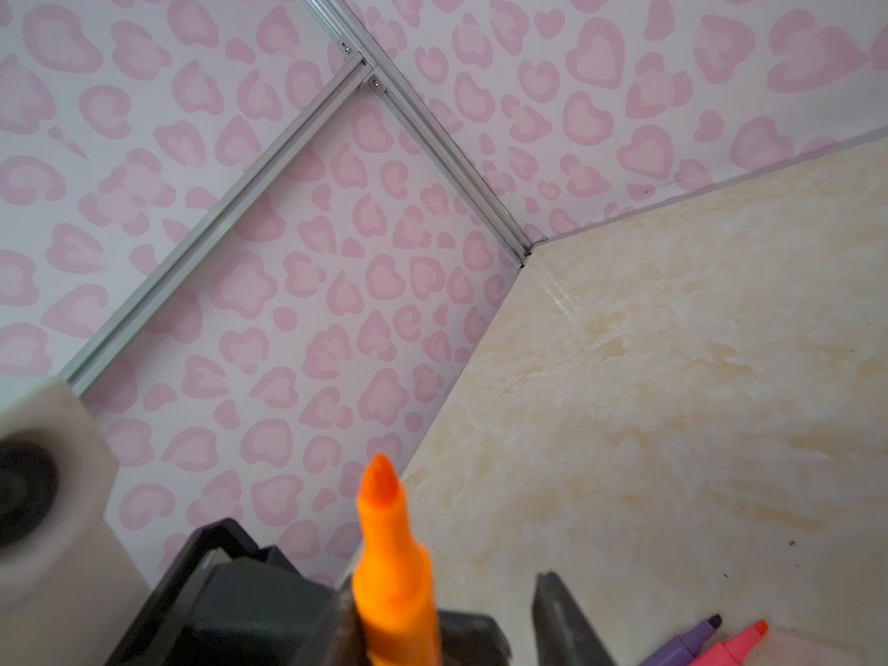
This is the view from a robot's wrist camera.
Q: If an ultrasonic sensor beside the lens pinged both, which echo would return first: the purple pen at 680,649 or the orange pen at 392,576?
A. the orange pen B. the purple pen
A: A. the orange pen
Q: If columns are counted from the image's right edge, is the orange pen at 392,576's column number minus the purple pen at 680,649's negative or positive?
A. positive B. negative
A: A. positive
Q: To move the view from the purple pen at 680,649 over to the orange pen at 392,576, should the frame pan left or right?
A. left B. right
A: A. left
